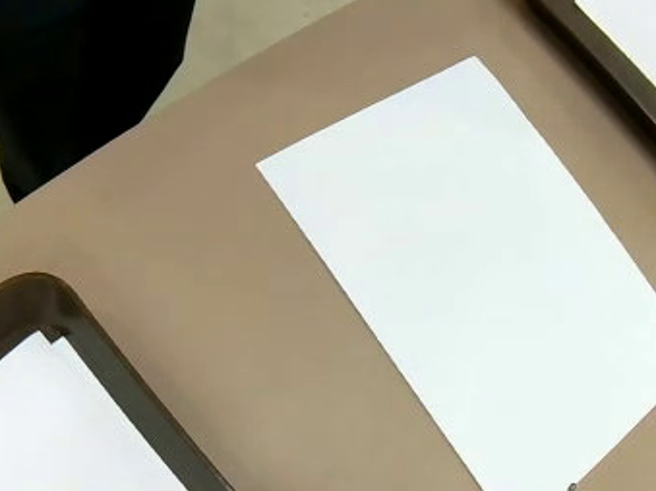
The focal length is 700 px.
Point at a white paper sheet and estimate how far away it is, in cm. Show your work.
Pixel: (457, 234)
Edges: (372, 109), (609, 449)
Apparent size = √((609 − 372)² + (449 − 109)²) = 414 px
Actual size ≈ 29.2 cm
Depth = focal length × actual size / apparent size = 700 × 29.2 / 414 = 49.4 cm
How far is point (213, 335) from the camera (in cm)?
41.2
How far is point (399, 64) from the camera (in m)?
0.504
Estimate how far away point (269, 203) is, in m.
0.445
